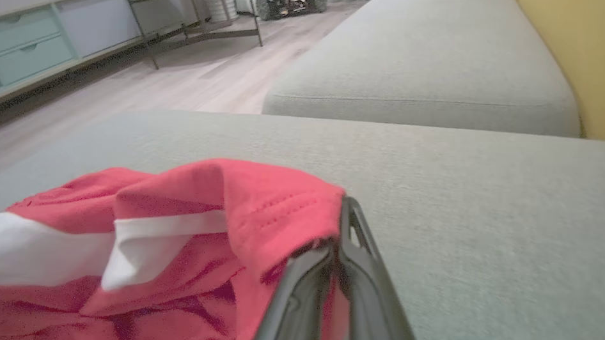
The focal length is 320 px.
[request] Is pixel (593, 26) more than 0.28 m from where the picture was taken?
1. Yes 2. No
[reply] 1.
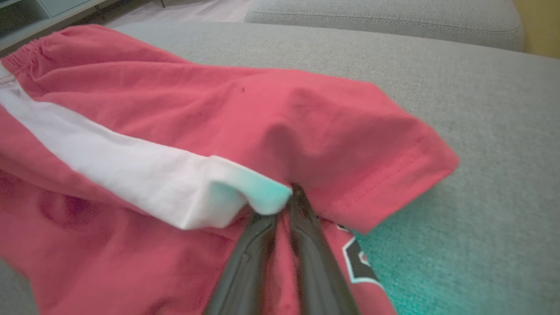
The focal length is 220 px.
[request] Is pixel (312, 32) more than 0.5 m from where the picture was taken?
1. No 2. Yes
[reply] 1.
